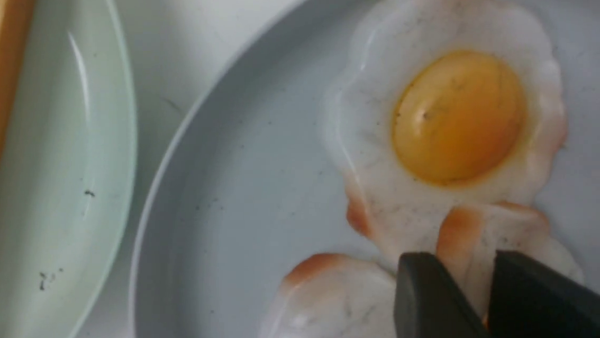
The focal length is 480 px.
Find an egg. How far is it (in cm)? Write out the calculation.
Location: (445, 122)
Opposite edges: (326, 146), (560, 71)
Size in the image = √((560 − 326)² + (146 − 71)²) = 246 px
Physical size ≈ 7.3 cm
Depth = focal length × physical size / size in the image = 480 × 7.3 / 246 = 14.2 cm
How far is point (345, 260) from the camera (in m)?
0.14
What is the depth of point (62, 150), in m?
0.13
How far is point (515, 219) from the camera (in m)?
0.14
